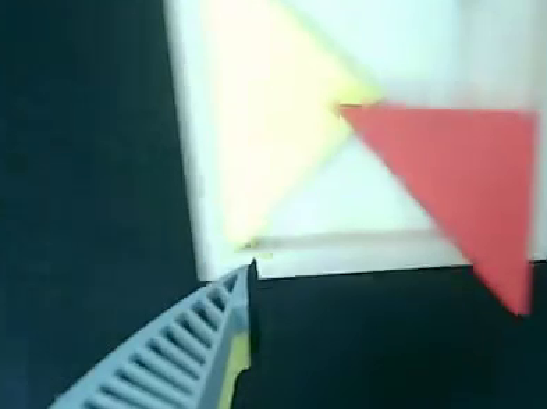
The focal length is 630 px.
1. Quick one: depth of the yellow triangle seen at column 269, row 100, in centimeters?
19.7
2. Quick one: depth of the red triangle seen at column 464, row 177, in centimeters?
20.3
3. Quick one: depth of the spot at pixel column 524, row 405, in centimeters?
23.7
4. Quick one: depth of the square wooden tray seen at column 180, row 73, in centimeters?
19.6
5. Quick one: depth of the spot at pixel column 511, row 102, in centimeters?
20.3
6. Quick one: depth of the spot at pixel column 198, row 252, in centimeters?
21.6
